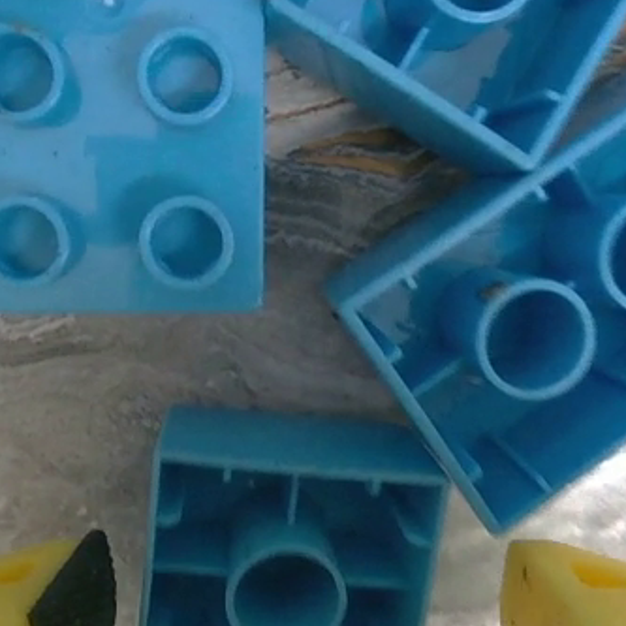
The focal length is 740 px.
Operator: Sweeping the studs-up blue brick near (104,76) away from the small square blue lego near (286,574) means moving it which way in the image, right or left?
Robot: left
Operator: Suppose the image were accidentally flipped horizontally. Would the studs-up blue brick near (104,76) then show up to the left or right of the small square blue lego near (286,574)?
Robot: right
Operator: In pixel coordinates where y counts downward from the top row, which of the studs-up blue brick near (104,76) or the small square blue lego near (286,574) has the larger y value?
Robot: the small square blue lego
